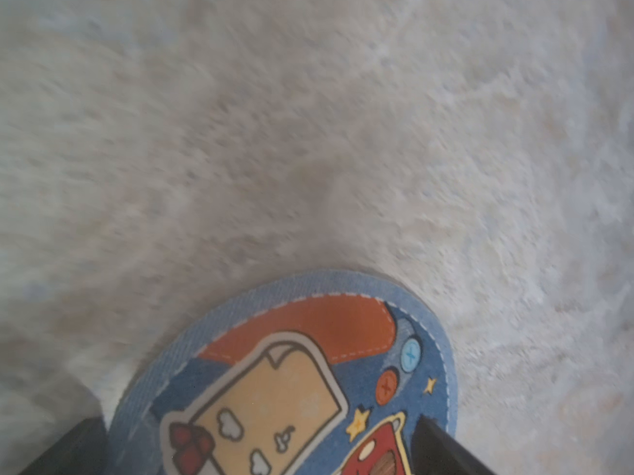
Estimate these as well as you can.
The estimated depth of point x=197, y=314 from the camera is 8.6 cm.
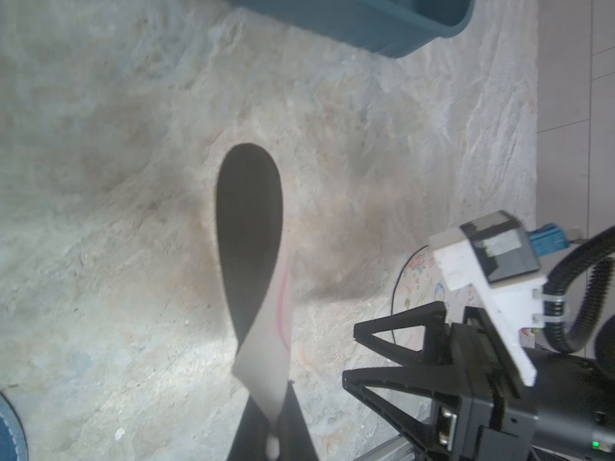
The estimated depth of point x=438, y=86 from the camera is 37.3 cm.
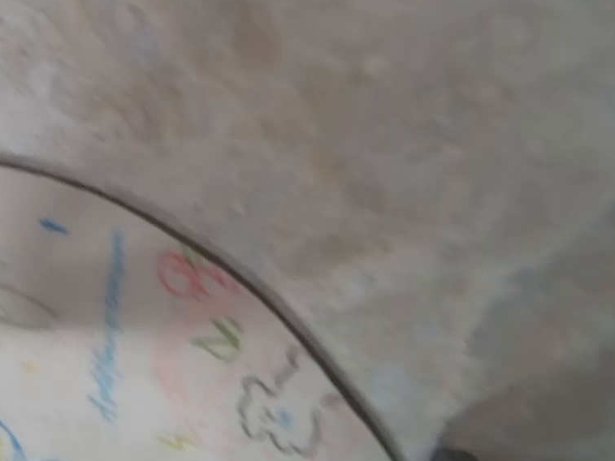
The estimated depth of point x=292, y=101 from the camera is 8.7 cm.
